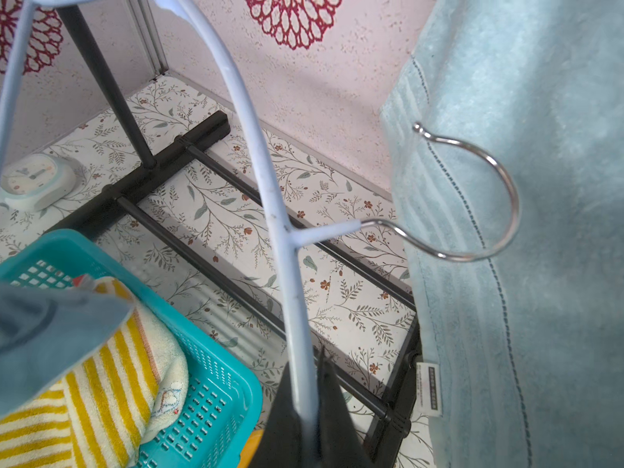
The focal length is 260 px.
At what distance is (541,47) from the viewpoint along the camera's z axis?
12.6 centimetres

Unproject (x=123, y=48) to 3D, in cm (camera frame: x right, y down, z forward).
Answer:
(-45.7, -41.8, 62.0)

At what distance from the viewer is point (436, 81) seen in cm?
19.0

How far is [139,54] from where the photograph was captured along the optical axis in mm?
656

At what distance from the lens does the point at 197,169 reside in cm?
55.1

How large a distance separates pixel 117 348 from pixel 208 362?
0.336 ft

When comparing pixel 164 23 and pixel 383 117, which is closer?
pixel 383 117

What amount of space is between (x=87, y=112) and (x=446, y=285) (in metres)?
0.83

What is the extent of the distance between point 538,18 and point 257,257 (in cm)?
43.4

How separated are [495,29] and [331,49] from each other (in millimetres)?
377

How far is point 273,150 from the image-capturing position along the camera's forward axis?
1.965 ft

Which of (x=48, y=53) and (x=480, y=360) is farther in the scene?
(x=48, y=53)

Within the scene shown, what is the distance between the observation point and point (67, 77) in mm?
560

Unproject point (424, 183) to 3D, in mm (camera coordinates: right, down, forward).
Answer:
(88, -36, 204)

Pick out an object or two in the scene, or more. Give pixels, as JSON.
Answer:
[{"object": "pale blue hanger", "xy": [275, 203]}]

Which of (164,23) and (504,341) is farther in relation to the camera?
(164,23)

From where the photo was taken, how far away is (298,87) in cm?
54.5

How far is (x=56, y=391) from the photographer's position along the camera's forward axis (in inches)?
11.27
